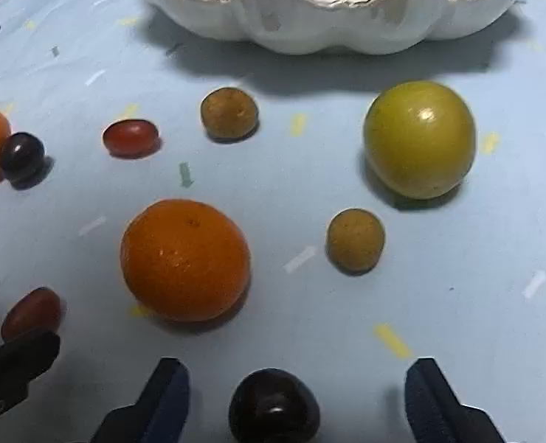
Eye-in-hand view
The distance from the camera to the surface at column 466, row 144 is 0.162 metres.
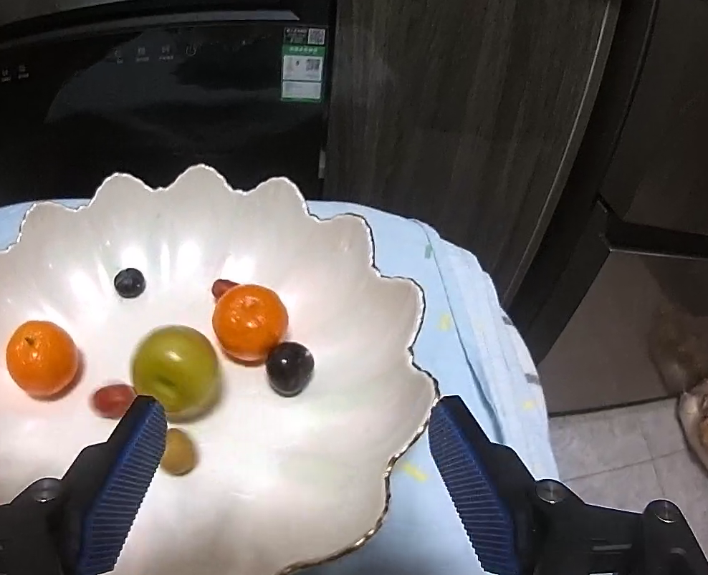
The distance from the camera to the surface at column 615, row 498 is 0.692 metres.
